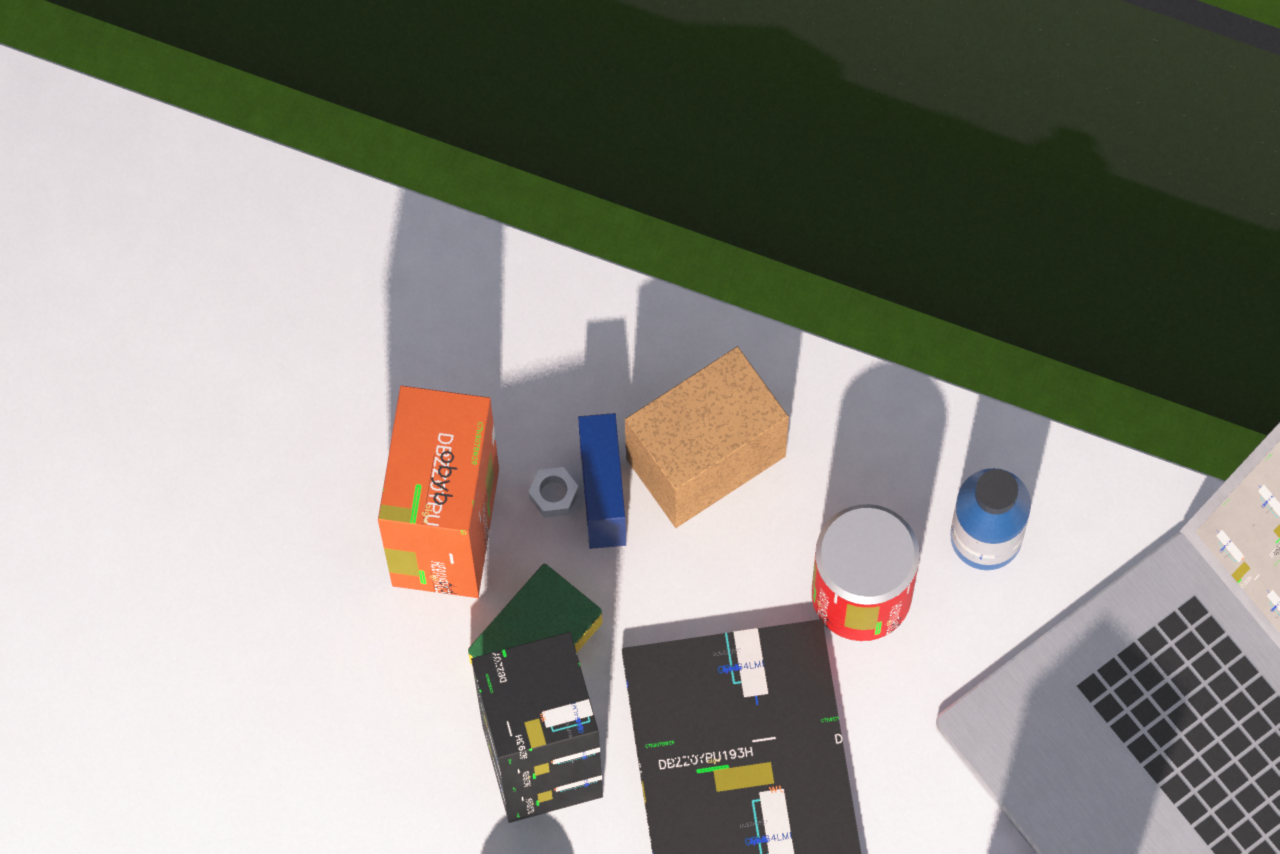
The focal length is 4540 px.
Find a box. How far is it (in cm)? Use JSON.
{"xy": [539, 726], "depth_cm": 309.5}
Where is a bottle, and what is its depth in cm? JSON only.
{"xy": [990, 519], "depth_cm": 324.3}
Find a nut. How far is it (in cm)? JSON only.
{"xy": [546, 479], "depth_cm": 334.4}
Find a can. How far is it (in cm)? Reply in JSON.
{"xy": [864, 572], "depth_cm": 321.9}
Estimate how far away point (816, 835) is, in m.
3.257
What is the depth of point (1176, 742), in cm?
327.9
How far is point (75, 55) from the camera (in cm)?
420.8
